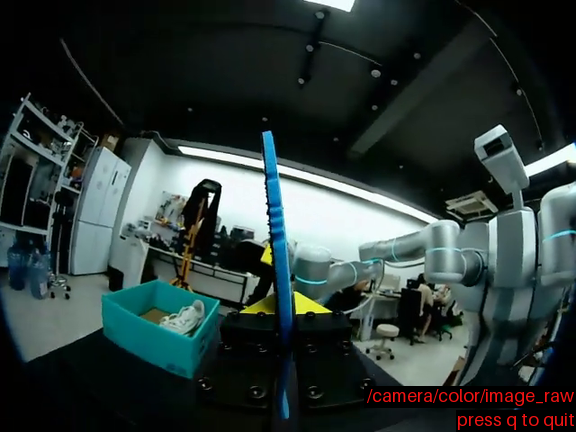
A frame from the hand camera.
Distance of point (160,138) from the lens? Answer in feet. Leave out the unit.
9.1
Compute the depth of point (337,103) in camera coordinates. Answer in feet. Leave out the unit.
7.5
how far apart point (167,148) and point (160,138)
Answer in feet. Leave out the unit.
1.2
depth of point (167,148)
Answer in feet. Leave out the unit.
10.3
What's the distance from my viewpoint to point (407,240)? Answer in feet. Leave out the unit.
1.8
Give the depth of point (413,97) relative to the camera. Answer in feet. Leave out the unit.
4.6
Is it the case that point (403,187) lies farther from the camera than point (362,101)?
Yes.
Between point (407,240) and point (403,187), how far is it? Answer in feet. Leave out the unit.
12.0
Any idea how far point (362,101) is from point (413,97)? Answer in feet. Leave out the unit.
2.7
